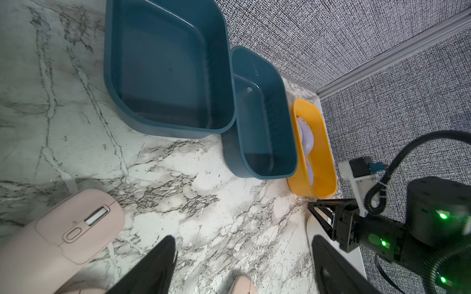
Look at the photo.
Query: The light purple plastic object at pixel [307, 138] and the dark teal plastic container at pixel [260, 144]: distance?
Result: around 14.0 centimetres
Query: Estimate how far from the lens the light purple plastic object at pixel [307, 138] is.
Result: around 42.9 centimetres
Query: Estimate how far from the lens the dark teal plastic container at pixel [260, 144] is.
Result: around 37.4 centimetres
